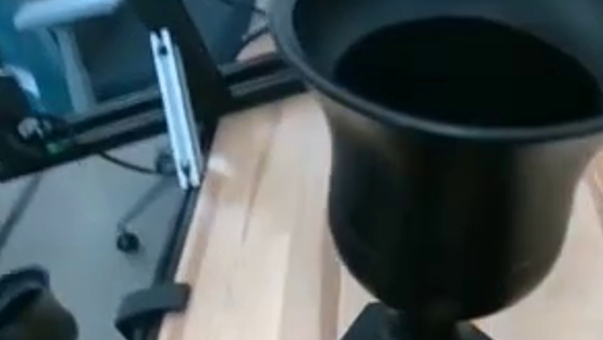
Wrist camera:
Between the point at (398, 97) and the point at (254, 110), the one that lies farther from the camera is the point at (254, 110).
Depth comparison of the point at (112, 211) and the point at (571, 15): the farther is the point at (112, 211).
The distance from the point at (112, 211) to the point at (299, 200) is 76 in.
Along the camera's viewing axis, the point at (299, 200) is 22 in out.
